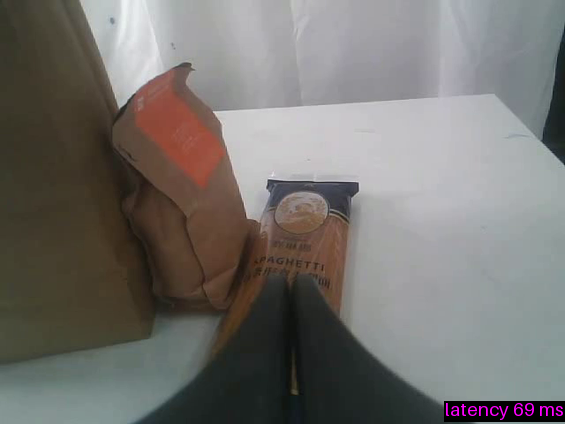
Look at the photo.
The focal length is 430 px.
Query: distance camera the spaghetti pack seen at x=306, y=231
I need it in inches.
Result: 16.0
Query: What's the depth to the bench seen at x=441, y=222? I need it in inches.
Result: 17.0
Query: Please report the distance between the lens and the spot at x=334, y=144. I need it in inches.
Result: 23.6
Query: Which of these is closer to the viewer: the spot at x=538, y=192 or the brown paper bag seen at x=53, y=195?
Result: brown paper bag seen at x=53, y=195
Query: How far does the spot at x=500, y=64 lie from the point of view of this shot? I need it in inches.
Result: 29.5
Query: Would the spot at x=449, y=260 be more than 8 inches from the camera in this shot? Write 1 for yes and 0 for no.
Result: 1
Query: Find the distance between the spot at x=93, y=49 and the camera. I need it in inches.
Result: 11.2
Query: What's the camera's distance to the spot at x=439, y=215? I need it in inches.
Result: 17.4
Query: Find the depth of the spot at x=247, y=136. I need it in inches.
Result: 25.3
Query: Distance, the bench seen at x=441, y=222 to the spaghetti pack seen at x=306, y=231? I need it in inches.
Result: 5.4
